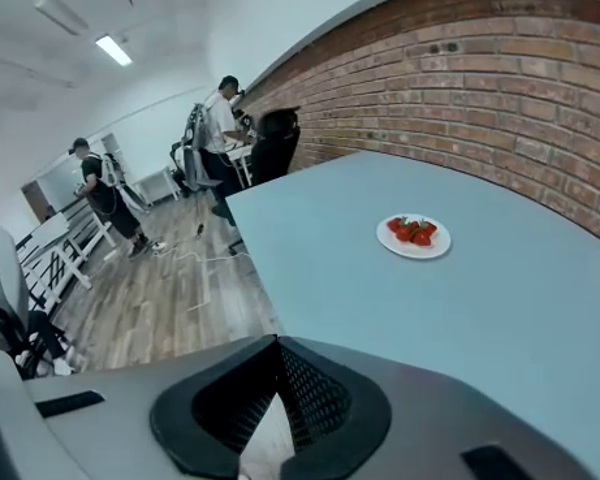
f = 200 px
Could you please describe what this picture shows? A gripper is beside a light blue table holding a white plate of red strawberries, with a brick wall alongside and people wearing backpacks standing in the room behind.
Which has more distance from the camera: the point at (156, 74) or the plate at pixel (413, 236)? the point at (156, 74)
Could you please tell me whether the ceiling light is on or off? It is on.
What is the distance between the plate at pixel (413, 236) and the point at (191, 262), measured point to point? 1.88 metres
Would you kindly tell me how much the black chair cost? I can't tell from the photo.
